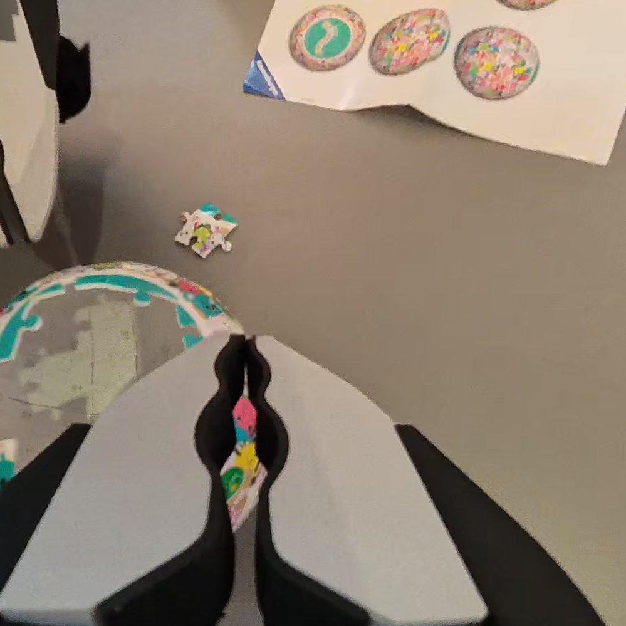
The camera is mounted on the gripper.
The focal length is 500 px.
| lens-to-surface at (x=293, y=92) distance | 33 cm. |
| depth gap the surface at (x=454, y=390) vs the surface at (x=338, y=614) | 20 cm. |
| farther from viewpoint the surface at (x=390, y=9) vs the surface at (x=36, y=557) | The surface at (x=390, y=9). |
